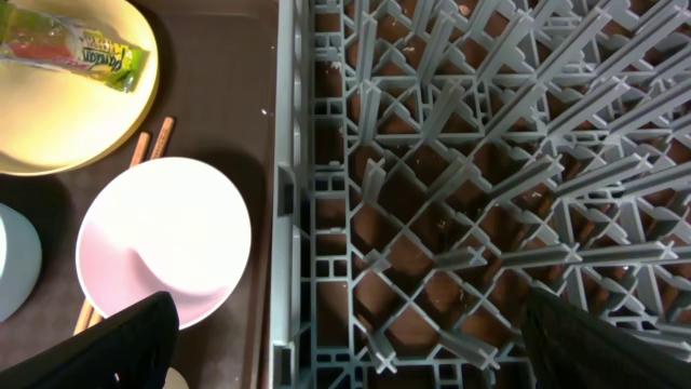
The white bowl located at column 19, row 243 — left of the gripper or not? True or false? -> True
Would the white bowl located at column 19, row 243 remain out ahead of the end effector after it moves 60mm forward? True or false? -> True
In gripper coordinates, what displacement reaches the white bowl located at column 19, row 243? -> Left 241mm / down 70mm / forward 146mm
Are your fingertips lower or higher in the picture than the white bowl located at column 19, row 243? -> Lower
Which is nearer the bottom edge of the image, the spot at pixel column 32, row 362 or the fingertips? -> The spot at pixel column 32, row 362
